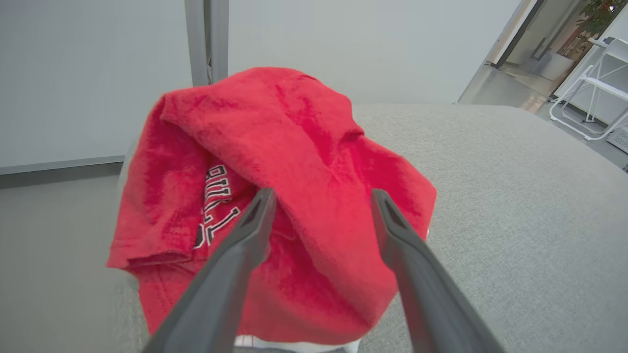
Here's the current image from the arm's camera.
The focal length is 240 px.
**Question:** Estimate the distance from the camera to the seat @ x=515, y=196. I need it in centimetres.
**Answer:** 29.7 cm

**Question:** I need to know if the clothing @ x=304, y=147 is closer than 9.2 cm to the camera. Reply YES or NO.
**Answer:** NO

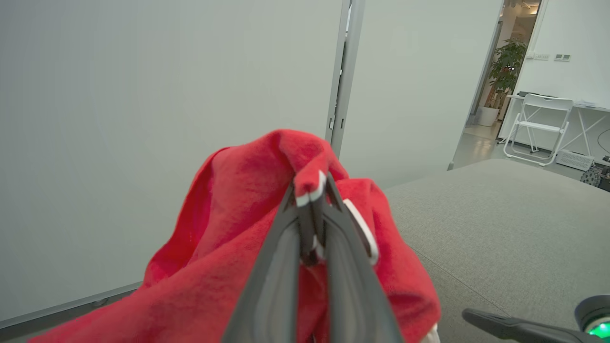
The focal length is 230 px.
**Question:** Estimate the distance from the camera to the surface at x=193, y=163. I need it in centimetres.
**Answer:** 54.1 cm

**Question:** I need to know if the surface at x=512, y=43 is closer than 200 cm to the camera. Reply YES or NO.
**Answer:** NO

